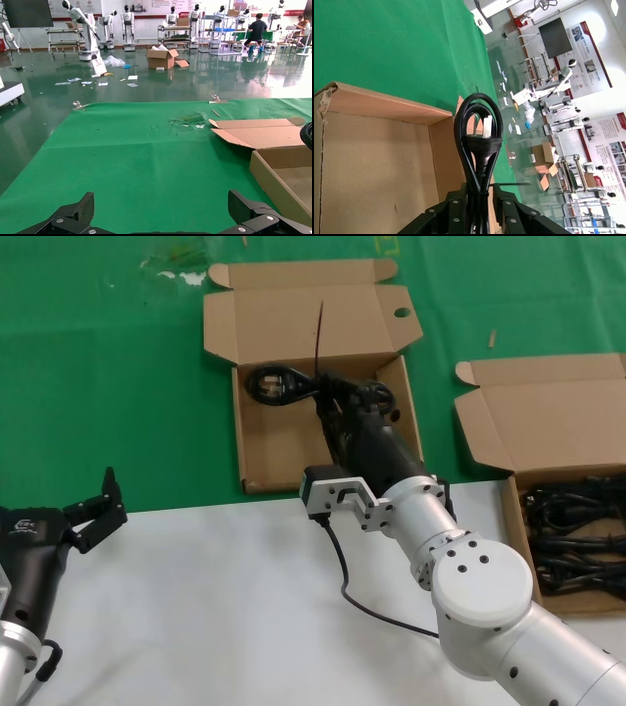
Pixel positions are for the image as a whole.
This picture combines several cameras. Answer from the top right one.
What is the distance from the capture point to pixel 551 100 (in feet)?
20.936

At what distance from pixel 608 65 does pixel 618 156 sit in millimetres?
2683

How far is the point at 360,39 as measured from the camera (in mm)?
244

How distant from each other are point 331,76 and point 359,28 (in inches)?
3.49

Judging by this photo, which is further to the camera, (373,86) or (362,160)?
(373,86)

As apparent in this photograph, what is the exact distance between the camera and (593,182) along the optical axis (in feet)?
17.454

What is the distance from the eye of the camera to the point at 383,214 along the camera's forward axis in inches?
8.18

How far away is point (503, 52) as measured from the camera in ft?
13.839

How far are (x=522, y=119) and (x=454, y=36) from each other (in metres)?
3.743

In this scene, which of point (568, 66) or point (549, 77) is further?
point (549, 77)

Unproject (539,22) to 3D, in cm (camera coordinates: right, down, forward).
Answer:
(229.9, -319.2, 632.2)

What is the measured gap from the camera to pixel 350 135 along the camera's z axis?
0.655 feet

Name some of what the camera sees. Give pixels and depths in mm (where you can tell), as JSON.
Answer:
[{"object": "cord", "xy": [479, 134]}, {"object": "box floor", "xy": [372, 166], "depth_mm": 213}]

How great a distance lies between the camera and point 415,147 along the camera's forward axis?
277mm

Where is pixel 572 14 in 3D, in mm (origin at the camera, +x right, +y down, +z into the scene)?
(3223, -3315, 6022)

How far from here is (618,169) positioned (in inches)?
215.64

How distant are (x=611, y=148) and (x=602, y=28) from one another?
361.2cm

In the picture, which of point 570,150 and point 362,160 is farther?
point 570,150
